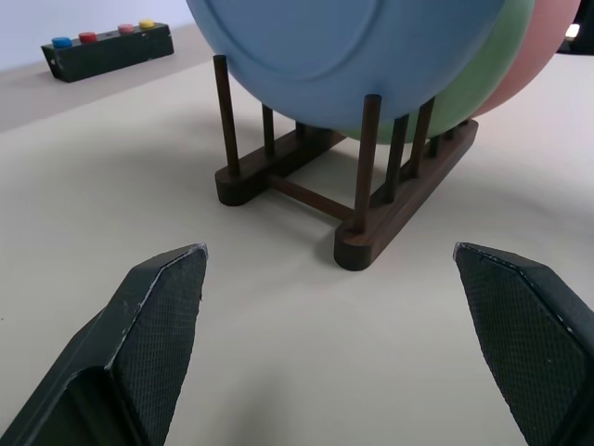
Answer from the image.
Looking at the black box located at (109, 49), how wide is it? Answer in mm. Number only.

52

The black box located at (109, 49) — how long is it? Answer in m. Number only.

0.186

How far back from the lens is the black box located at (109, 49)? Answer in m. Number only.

0.515

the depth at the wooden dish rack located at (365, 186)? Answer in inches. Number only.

7.9

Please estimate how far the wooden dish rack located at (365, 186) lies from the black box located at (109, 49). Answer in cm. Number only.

49.2

